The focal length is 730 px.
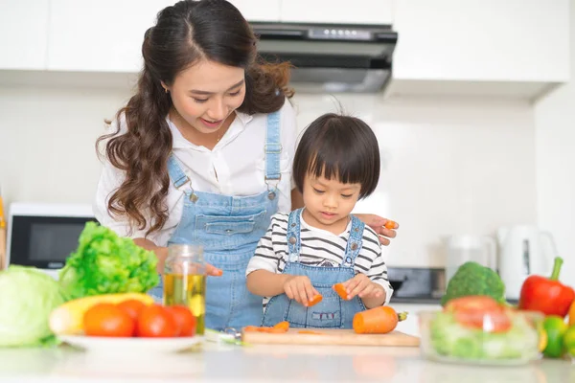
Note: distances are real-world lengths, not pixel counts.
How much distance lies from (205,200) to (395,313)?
62cm

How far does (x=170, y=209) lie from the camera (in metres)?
1.71

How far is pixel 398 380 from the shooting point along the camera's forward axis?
0.78 m

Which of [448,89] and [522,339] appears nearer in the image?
[522,339]

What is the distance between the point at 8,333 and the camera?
3.19 feet

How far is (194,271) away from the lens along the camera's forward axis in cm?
108

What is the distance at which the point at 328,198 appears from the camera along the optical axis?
1.50m

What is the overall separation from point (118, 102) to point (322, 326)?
1.84m

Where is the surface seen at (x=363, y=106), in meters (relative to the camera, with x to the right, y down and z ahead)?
(0.32, -0.35, 3.03)

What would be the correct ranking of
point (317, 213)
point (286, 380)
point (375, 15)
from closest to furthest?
1. point (286, 380)
2. point (317, 213)
3. point (375, 15)

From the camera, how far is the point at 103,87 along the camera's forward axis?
3.04m

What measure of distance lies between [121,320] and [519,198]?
7.85ft

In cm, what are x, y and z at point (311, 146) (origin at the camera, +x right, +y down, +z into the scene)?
(5, -10, 152)

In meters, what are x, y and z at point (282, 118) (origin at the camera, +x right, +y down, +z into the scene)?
(-0.01, -0.18, 1.79)

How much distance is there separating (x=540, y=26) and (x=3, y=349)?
2.32m

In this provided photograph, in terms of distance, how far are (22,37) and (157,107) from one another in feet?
4.17

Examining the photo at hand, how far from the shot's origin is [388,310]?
4.06ft

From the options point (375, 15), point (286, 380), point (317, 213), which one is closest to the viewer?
point (286, 380)

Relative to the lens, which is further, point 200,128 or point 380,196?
point 380,196

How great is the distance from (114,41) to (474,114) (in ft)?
4.85

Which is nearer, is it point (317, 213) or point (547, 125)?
point (317, 213)

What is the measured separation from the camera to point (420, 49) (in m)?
2.68

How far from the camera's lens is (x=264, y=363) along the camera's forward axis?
89cm
